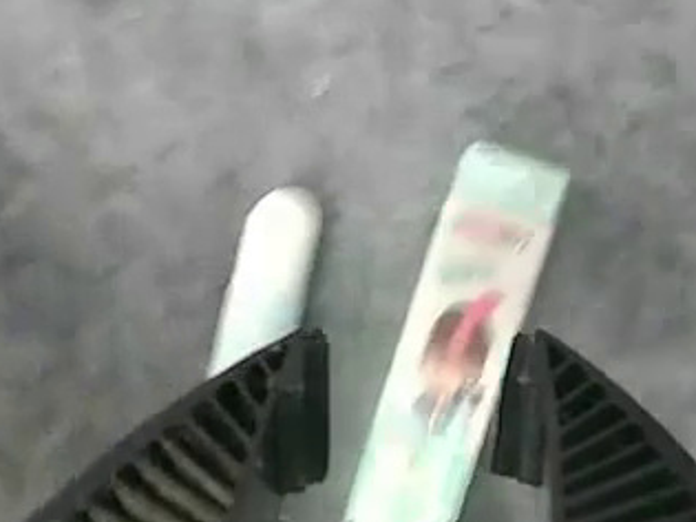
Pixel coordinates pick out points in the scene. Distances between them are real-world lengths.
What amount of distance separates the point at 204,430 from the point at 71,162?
0.087 m

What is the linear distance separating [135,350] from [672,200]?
0.323ft

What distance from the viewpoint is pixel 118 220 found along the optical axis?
18.5 centimetres

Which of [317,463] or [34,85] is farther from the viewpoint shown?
[34,85]

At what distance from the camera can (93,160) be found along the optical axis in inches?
7.30

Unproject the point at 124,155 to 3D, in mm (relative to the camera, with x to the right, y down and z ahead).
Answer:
(-41, -19, 184)

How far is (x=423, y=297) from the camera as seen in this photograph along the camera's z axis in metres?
0.156

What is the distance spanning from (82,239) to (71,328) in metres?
0.017

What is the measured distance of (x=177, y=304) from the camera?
0.183 metres

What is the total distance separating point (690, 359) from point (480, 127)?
50 millimetres

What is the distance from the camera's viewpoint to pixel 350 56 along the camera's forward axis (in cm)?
17.0

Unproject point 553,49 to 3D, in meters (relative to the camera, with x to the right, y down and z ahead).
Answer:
(0.033, -0.034, 0.160)

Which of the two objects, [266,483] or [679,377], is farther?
[679,377]

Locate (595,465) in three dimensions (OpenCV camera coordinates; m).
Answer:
(0.027, 0.022, 0.109)

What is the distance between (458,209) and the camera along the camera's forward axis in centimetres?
15.4

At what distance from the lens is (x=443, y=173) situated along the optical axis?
6.55 inches

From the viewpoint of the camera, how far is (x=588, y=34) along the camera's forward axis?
158 mm

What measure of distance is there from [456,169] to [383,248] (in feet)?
0.060

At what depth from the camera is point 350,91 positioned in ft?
0.559

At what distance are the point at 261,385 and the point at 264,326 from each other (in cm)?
4.3
